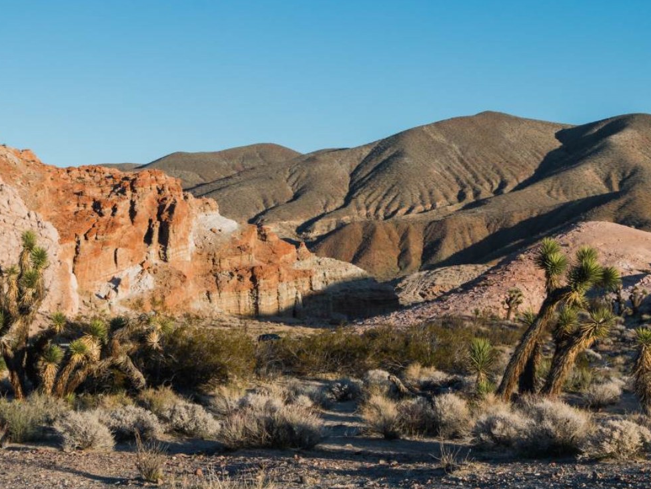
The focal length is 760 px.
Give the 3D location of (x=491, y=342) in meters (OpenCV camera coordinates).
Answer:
(6.81, 4.04, 32.01)

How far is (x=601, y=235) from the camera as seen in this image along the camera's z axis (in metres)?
53.8

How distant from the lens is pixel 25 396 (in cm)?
1696

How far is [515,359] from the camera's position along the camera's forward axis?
15.2 meters

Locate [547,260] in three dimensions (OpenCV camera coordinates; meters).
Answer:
(4.45, 0.33, 15.70)

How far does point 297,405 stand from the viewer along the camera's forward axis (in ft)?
49.7

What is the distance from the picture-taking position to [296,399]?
16.8m

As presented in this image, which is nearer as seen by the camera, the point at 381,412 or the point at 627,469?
the point at 627,469

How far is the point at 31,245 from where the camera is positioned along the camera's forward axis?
56.7 ft

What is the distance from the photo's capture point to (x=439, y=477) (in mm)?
9211

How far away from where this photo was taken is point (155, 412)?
47.2 ft

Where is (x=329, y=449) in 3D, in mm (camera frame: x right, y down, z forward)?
(60, 3201, 11945)

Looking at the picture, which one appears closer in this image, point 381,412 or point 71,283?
point 381,412

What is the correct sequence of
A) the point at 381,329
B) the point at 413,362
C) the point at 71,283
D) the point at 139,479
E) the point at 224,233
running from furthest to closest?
1. the point at 224,233
2. the point at 71,283
3. the point at 381,329
4. the point at 413,362
5. the point at 139,479

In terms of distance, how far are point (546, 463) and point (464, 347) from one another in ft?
53.6

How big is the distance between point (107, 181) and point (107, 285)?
8147mm

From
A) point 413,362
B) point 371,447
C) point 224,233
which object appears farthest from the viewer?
point 224,233

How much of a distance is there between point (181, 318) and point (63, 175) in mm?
11834

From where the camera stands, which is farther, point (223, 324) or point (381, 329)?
point (223, 324)

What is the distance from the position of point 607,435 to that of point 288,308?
41875mm

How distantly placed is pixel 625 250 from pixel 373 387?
37.7m

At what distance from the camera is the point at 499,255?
78841 mm

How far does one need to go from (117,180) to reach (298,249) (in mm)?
15858
